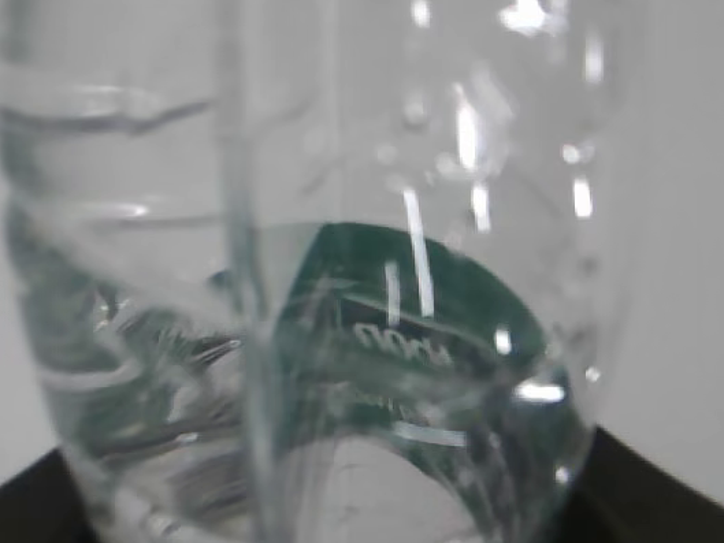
Let me know whether pixel (x=716, y=406) is farther from the camera than 0.37 m. Reply YES or NO.
Answer:
NO.
From where this photo was taken, how far away is pixel (x=708, y=294) (m)?
Answer:
About 0.266 m.
Could you estimate how far pixel (x=635, y=333) is from the camera (m)?
Answer:
About 0.281 m.
Compute the depth of pixel (x=665, y=394) in camera coordinates. [m]
Answer:
About 0.274 m.
Depth to pixel (x=713, y=55), please. [m]
Answer:
About 0.266 m.
How distant is pixel (x=641, y=300) from pixel (x=635, y=333) (m)?
Answer:
About 0.014 m.
